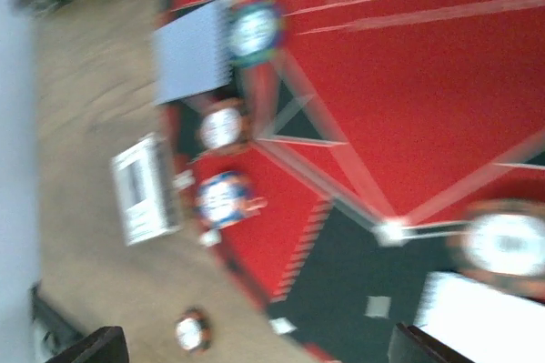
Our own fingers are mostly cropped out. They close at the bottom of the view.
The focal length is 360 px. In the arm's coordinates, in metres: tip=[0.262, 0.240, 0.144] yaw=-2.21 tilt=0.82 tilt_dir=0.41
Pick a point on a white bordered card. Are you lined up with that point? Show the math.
White bordered card: at (143, 175)
Spot straight below the gripper: (421, 272)
Gap right in the image ≈ -0.244 m
Gap up in the image ≈ 0.059 m
Image right, in the arm's axes = (cos(yaw), sin(yaw)) = (cos(-2.21), sin(-2.21)) = (-0.597, -0.803)
Image up, in the arm's axes = (-sin(yaw), cos(yaw)) = (0.803, -0.597)
Move = gap right × image right + gap up × image up = -0.244 × (-0.597, -0.803) + 0.059 × (0.803, -0.597) = (0.193, 0.161) m
New position = tip + move = (0.262, 0.240) + (0.193, 0.161) = (0.455, 0.401) m
Length of the move = √(0.193² + 0.161²) = 0.251 m
Lined up (within 0.02 m)? 0.251 ≥ 0.02, so no
